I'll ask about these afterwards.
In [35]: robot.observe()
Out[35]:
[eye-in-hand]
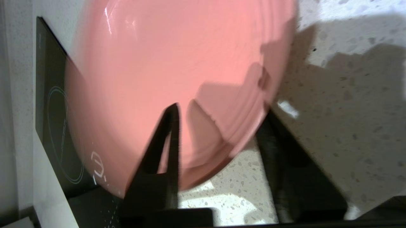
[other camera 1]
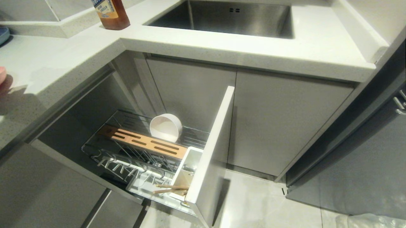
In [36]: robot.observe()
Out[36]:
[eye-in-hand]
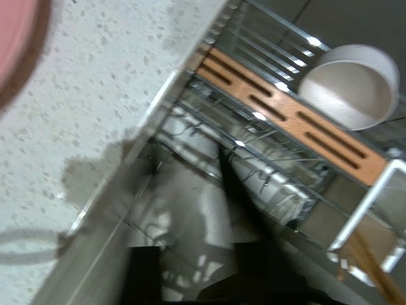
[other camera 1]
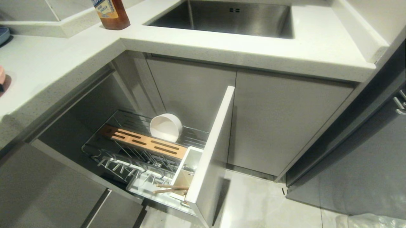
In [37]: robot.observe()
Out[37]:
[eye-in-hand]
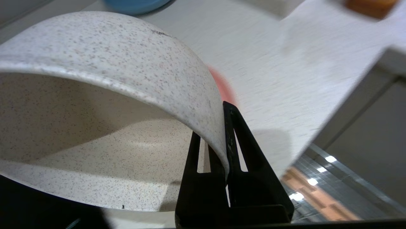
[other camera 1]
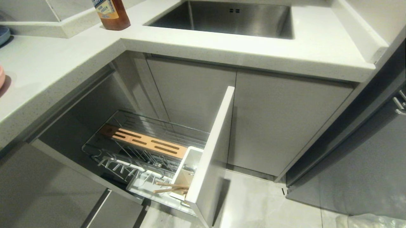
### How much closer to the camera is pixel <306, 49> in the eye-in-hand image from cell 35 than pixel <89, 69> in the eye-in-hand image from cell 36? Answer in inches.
2.4 in

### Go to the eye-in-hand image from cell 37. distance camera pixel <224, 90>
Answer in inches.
about 12.1 in

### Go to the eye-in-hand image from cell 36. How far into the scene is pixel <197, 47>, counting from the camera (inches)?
about 7.0 in

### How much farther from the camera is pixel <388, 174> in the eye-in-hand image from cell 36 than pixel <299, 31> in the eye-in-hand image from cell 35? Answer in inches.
12.8 in

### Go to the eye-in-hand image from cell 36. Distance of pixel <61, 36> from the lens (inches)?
about 6.7 in

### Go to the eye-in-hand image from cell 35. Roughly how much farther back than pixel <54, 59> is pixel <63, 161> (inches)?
about 2.4 in

